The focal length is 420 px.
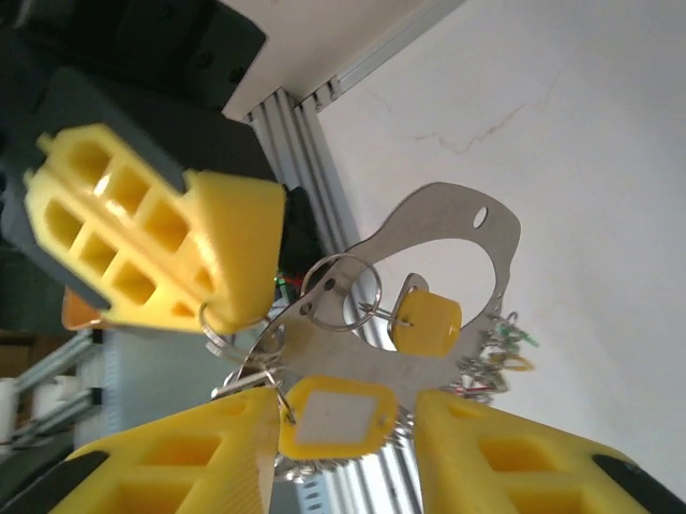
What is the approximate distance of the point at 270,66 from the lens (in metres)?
0.668

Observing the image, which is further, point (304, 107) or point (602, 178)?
point (304, 107)

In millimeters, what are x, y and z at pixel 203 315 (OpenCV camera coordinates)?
(-34, 14, 104)

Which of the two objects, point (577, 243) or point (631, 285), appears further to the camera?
point (577, 243)

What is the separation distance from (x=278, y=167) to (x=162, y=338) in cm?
33.7

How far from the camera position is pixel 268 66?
2.189 feet

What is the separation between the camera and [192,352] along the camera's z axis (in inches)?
25.01

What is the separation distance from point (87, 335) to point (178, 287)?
807 mm

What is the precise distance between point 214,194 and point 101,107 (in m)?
0.031

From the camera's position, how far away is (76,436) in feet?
2.430

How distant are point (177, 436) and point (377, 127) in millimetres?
543

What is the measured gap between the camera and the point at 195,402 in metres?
0.602

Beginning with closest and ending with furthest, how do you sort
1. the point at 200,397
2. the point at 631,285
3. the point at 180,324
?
1. the point at 180,324
2. the point at 631,285
3. the point at 200,397

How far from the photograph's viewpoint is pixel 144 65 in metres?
0.124

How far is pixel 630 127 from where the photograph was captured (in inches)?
15.56

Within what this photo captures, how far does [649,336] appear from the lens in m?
0.342

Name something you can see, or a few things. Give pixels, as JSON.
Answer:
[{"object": "flat grey metal hoop", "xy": [461, 230]}, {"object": "split ring", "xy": [343, 291]}, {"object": "yellow-capped key", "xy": [428, 320]}, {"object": "yellow tag", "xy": [338, 417]}]

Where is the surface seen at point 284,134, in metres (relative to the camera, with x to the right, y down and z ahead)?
(-0.089, -0.194, 0.667)
